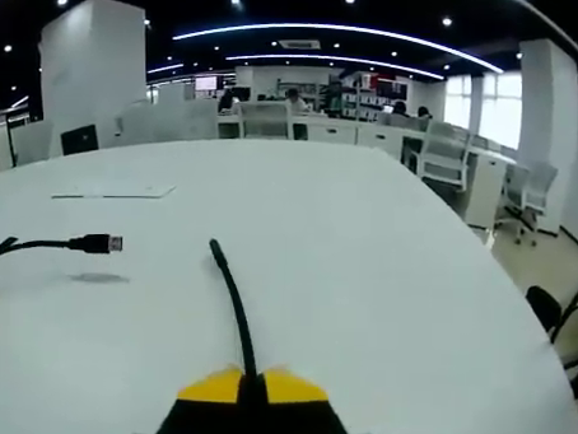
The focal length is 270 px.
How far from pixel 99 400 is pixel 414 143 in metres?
2.680

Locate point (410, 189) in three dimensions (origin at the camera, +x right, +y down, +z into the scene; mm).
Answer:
(237, -57, 482)

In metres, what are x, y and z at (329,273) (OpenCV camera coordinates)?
(0.035, 0.047, 0.225)

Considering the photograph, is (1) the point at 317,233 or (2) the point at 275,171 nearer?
(1) the point at 317,233

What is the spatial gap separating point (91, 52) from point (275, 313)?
347.2 centimetres

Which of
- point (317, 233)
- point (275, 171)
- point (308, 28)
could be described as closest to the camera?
point (317, 233)

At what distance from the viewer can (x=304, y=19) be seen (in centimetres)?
430.9

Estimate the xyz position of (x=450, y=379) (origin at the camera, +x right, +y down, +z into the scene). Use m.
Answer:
(0.106, 0.096, 0.122)

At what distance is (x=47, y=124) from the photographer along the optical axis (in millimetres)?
1131

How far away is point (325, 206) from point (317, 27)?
18.718 ft

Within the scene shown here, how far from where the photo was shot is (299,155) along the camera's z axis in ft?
2.293

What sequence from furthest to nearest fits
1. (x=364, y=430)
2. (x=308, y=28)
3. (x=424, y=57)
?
(x=424, y=57)
(x=308, y=28)
(x=364, y=430)

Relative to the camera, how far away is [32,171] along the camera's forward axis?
798 mm

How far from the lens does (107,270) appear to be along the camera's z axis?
0.204 meters

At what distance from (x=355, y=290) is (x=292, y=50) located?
698.3 cm

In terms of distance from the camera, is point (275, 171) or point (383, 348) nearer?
point (383, 348)

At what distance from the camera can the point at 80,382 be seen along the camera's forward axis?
3.88 inches

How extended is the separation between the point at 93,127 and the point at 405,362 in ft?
10.674

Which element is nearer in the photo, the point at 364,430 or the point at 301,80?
the point at 364,430

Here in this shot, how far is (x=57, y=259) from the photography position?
0.212 meters

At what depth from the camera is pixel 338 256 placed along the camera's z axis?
0.822ft

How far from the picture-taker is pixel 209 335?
153 millimetres

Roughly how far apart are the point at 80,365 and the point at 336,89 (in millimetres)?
6682
